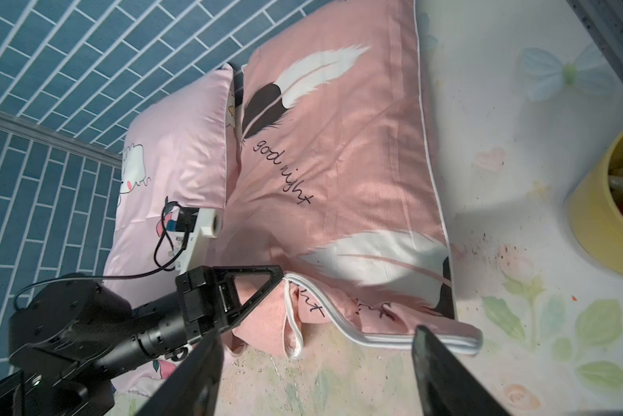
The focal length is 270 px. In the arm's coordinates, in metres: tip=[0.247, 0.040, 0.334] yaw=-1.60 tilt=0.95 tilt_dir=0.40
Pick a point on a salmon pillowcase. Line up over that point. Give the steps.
Salmon pillowcase: at (332, 211)
Spot straight below the gripper: (423, 308)
Offset right in the image: about -0.096 m
Offset up in the image: about 0.109 m
Image right, in the arm's axes = (cos(yaw), sin(yaw)) = (cos(-1.60), sin(-1.60)) = (-0.029, -1.000)
Image up, in the arm's axes = (-sin(yaw), cos(yaw)) = (1.000, -0.029)
Move = offset right * image right + offset up * image up = -0.096 * (-0.029, -1.000) + 0.109 * (1.000, -0.029) = (0.112, 0.093) m
New position = tip + move = (0.247, 0.040) + (0.112, 0.093) = (0.359, 0.133) m
Distance to move = sqrt(0.112^2 + 0.093^2) = 0.146 m
Lined up already (within 0.02 m)? 0.146 >= 0.02, so no
